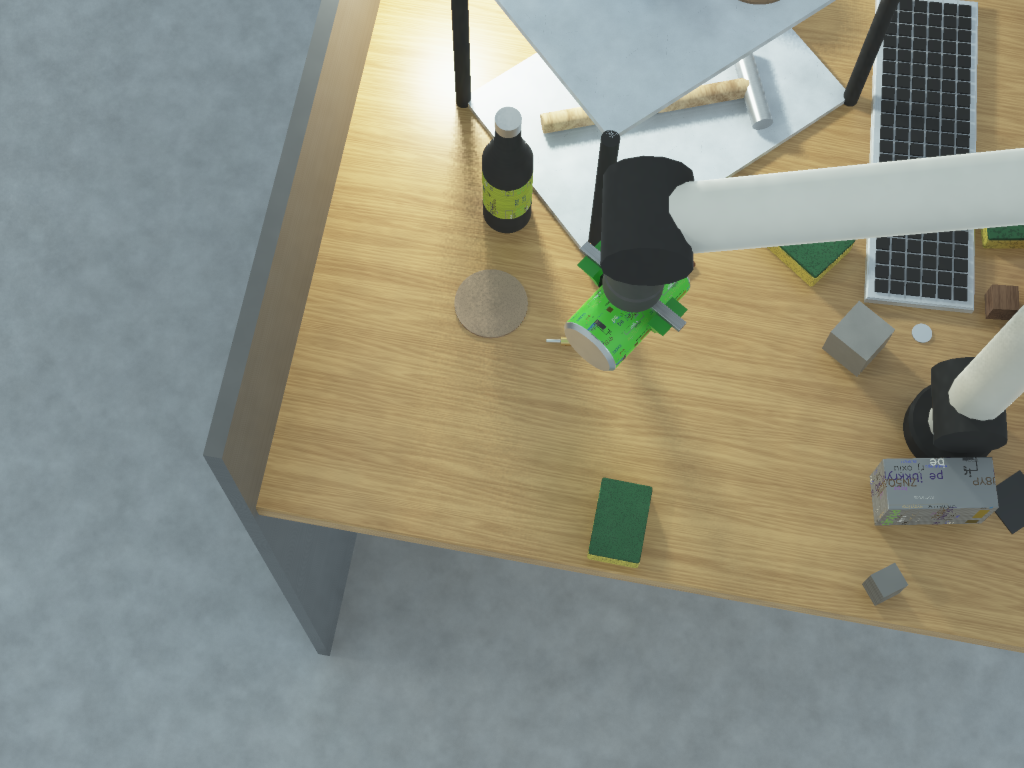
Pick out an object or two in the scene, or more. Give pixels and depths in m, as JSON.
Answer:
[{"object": "bottle", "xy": [507, 175], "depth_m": 1.830}, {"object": "block", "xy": [884, 584], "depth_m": 1.776}]

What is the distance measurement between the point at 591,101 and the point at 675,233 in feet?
1.18

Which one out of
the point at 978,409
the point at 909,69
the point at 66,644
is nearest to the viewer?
the point at 978,409

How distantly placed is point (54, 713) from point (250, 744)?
33.0 cm

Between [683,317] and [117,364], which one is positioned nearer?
[683,317]

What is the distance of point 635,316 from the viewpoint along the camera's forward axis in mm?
1547

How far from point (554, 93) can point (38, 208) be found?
1315mm

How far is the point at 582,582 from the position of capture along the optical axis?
272.5 centimetres

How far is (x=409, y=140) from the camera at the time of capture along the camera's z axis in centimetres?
201.0

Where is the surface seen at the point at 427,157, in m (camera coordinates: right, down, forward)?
(-0.106, -0.283, 2.002)

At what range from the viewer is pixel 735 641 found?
269.3 cm

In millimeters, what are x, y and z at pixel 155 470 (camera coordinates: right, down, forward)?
(-620, 150, 2786)

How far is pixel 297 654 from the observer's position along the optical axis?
8.791ft

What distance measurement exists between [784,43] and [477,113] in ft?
1.33

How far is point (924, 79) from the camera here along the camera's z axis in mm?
2027

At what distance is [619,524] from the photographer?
181.2 centimetres

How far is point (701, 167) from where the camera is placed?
1.99 meters

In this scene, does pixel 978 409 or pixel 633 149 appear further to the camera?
pixel 633 149
